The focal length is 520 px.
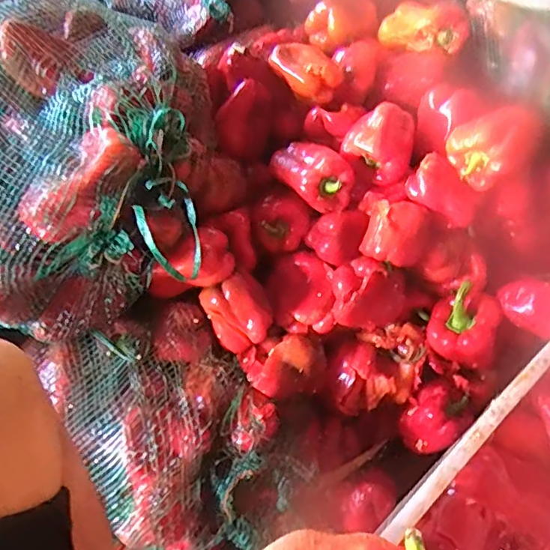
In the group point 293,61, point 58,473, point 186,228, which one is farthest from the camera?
point 293,61

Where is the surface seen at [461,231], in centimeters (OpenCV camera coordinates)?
(24.3, -5.6, 68.2)

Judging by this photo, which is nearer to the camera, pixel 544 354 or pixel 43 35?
pixel 544 354

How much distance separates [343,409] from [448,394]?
0.138 meters

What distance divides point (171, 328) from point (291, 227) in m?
0.204

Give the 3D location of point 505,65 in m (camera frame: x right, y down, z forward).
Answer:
(0.343, -0.312, 0.776)

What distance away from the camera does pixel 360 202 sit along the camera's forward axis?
0.695 meters

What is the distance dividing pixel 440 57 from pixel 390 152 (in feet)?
0.755

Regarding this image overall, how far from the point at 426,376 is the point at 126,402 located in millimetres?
390

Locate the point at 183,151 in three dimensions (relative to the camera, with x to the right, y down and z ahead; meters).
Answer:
(-0.108, -0.145, 0.612)

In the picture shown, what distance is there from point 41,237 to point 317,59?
0.456 meters

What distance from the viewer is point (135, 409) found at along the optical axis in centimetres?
58.9

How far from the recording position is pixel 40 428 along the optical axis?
371 mm

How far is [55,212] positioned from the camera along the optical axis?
539 mm

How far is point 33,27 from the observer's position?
0.659 m

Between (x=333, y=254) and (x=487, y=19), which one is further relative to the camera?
(x=487, y=19)

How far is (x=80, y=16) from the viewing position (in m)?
0.702

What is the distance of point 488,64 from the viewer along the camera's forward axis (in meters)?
0.780

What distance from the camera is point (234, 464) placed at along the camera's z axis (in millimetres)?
595

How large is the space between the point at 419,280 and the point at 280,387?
261 mm

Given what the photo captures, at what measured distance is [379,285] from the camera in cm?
65.4

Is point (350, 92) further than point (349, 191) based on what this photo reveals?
Yes

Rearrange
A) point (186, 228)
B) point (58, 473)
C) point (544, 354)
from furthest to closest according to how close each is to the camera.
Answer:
point (186, 228), point (544, 354), point (58, 473)
